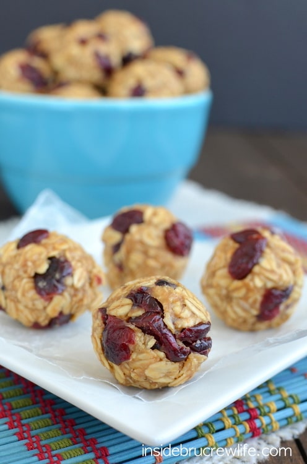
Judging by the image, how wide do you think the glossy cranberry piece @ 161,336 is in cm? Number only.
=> 0.7
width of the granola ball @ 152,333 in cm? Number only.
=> 3.5
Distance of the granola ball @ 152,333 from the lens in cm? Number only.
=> 30.8
